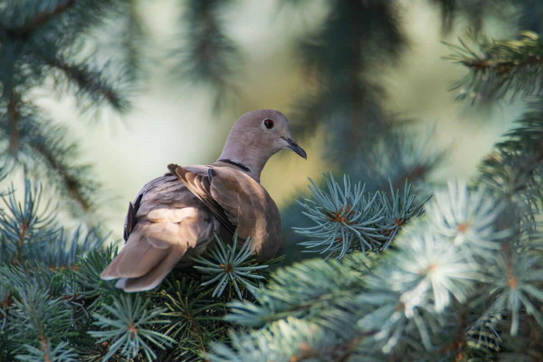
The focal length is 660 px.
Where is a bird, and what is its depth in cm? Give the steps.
Pixel: (204, 205)
Opposite edges: (102, 278), (291, 135)
Span in the image = sqrt((291 - 102)^2 + (278 - 135)^2) = 237 px
Physical span ≈ 21.0 cm
Distance from the camera = focal length * physical span / span in the image = 660 * 21.0 / 237 = 58.5 cm
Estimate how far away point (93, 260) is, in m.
0.497
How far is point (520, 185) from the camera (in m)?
0.411
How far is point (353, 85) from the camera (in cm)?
86.8
